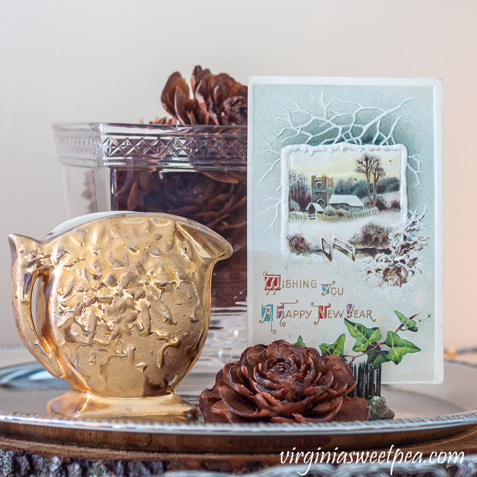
Query: Is it the gold pitcher or the glass jar that's farther from the camera?
Result: The glass jar.
Query: Find the real distance, not the image one, between the gold pitcher located at (117, 309) and the glass jar located at (171, 189). A rough figure will do.
Result: Approximately 0.09 metres.
Query: Need depth of the vintage new year postcard from the camera. A rough figure will do.
Result: Approximately 0.37 metres.
Query: Not the pixel distance, the real one: how far is the vintage new year postcard located at (347, 220) from the pitcher handle located at (22, 296)? A rough figure will do.
Result: Approximately 0.15 metres.
Query: How far does the camera sit from the pitcher handle? A rough figure will do.
Result: Approximately 0.34 metres.
Query: How far back from the lens is the surface at (240, 395)? A rough figure will do.
Result: Approximately 0.33 metres.
Query: Estimate the distance from the camera to the surface at (353, 336). A rough figure will do.
Result: Approximately 0.37 metres.
